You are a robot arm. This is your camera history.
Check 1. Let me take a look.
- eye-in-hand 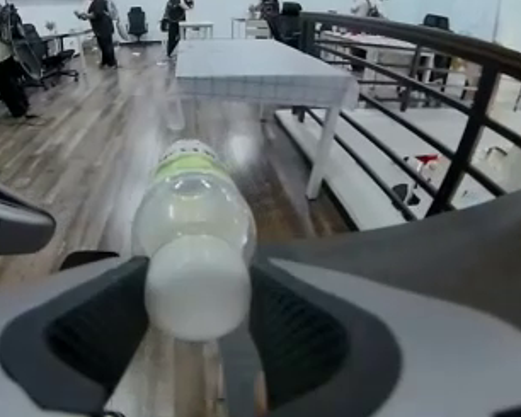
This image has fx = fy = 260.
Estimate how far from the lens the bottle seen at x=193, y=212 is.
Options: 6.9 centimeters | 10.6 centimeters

10.6 centimeters

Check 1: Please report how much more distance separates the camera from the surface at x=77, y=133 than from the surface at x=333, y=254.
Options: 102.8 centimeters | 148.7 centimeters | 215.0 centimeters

148.7 centimeters

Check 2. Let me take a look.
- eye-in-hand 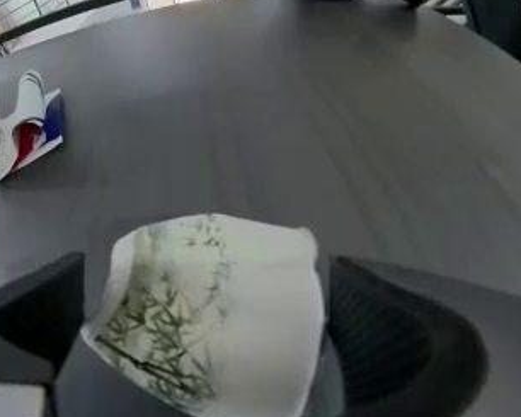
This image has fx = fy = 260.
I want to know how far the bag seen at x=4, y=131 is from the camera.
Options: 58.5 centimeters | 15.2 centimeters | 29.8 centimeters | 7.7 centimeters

15.2 centimeters

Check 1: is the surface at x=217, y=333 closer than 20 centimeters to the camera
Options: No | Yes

Yes

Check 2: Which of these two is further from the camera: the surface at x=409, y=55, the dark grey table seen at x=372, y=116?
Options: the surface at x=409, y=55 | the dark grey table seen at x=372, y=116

the surface at x=409, y=55

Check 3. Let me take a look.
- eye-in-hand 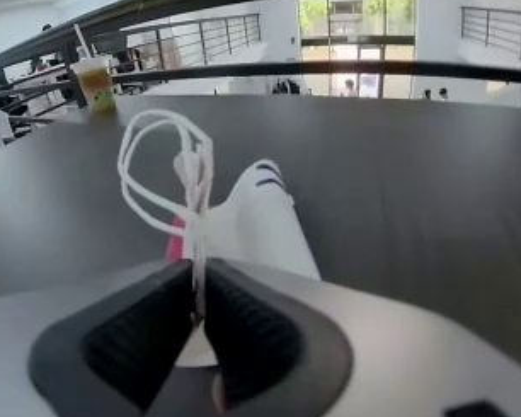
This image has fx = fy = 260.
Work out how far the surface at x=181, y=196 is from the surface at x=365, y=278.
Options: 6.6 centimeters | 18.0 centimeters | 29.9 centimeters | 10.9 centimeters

18.0 centimeters

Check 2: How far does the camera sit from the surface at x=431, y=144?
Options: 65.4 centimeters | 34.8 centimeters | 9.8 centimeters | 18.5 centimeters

18.5 centimeters

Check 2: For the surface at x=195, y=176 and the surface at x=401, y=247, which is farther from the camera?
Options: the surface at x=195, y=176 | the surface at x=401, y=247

the surface at x=195, y=176

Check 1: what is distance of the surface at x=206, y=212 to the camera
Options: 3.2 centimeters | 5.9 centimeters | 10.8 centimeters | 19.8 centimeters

10.8 centimeters

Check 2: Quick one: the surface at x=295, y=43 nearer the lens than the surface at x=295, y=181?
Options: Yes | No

No

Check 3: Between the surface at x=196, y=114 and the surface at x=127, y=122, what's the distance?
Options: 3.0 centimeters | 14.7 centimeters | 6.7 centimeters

14.7 centimeters

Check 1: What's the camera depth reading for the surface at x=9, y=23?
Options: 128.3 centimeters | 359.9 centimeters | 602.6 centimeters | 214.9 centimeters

128.3 centimeters

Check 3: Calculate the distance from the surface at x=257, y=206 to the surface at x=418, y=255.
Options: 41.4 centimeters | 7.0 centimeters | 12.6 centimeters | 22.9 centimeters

12.6 centimeters

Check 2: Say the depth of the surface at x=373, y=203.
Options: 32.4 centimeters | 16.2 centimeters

16.2 centimeters

